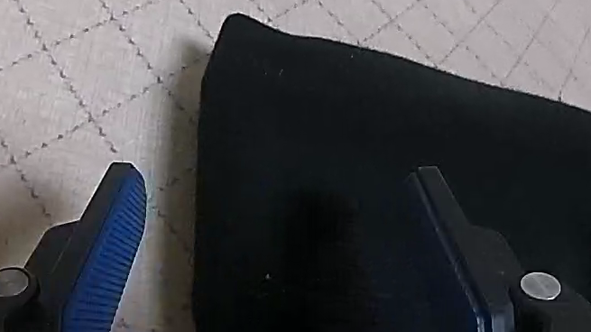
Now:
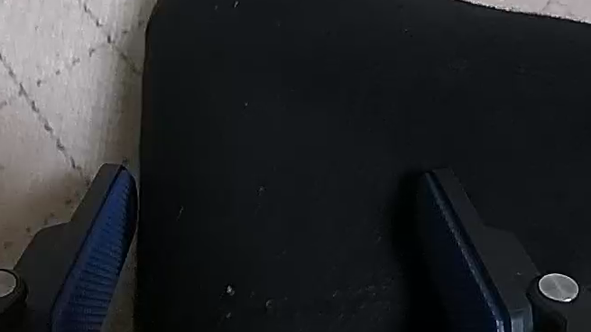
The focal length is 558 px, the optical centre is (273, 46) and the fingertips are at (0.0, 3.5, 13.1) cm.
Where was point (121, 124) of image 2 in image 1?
[171, 151]
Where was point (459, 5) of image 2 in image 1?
[444, 76]
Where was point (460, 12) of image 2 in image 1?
[447, 82]
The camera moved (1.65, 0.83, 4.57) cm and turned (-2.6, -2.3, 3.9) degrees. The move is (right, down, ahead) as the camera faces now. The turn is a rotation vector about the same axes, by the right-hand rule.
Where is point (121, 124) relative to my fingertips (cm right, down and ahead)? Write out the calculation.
Match in image 1: (171, 151)
Lens distortion: small
Without the rotation = (171, 151) rotated by (2.6, 2.3, -3.9) degrees = (201, 130)
Shift in x = 201 - 121 = 80 px
Pixels from centre = 201 - 273 = -72 px
Depth = (focal length × move right - pixels from centre × move ahead) / shift = (558 × 1.65 - (-72) × 4.57) / 80 = (920.7 - (-329.04)) / 80 = 1249.74 / 80 = 15.6 cm
Right of the camera ≈ -4.4 cm
Down from the camera ≈ 2.3 cm
Offset = (right, down, depth) - fingertips = (-4.4, 2.3, 15.6) - (0.0, 3.5, 13.1) = (-4.4, -1.2, 2.5) cm
Between the fingers? no
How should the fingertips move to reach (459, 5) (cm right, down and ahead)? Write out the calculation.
Match in image 1: (444, 76)
Lens distortion: small
Without the rotation = (444, 76) rotated by (2.6, 2.3, -3.9) degrees = (469, 38)
Shift in y = 38 - 5 = 33 px
Pixels from centre = 38 - 46 = -8 px
Depth = (focal length × move down - pixels from centre × move ahead) / shift = (558 × 0.83 - (-8) × 4.57) / 33 = (463.14 - (-36.56)) / 33 = 499.7 / 33 = 15.1 cm
Right of the camera ≈ 5.3 cm
Down from the camera ≈ -1.2 cm
Offset = (right, down, depth) - fingertips = (5.3, -1.2, 15.1) - (0.0, 3.5, 13.1) = (5.3, -4.7, 2.0) cm
Between the fingers? no
